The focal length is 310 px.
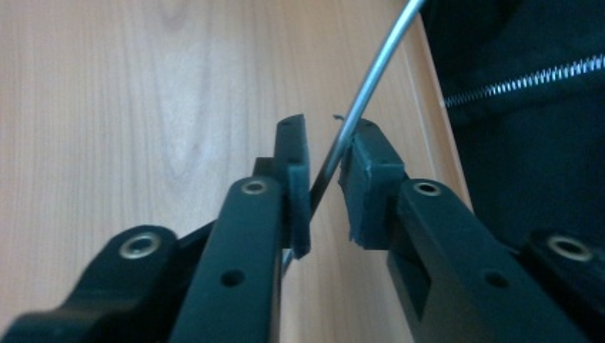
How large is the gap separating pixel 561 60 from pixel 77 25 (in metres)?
0.270

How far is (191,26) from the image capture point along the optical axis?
7.32 inches

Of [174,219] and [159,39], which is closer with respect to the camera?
[174,219]

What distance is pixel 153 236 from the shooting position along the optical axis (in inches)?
2.61

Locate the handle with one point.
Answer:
(371, 70)

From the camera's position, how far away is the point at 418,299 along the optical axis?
7.3cm

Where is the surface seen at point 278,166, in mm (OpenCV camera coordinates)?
(-7, -1, 87)

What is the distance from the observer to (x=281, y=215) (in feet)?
0.247

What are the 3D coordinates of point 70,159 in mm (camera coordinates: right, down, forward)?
(-126, -7, 167)

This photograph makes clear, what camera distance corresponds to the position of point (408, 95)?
172 millimetres

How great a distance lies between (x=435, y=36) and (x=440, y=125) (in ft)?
0.231

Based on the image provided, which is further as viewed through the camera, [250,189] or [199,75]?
[199,75]

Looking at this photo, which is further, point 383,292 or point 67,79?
point 67,79

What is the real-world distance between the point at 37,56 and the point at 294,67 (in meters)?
0.153

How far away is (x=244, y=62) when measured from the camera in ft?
0.589

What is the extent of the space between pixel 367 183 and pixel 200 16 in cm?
16.2

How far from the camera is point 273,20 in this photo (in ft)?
0.609

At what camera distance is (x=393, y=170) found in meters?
0.084
